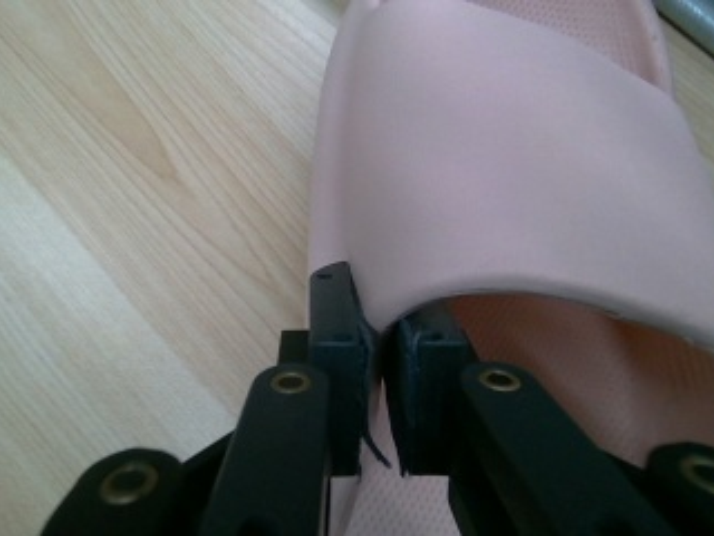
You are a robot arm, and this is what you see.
the spot at (257, 228) z distance from camera = 16.4 cm
estimated 3D distance, the spot at (271, 148) to the spot at (197, 380) = 8.3 cm
the spot at (103, 353) vs the spot at (708, 56) farther = the spot at (708, 56)
the spot at (708, 56) → the spot at (41, 157) length = 24.2 cm
the spot at (304, 269) camera range = 16.3 cm
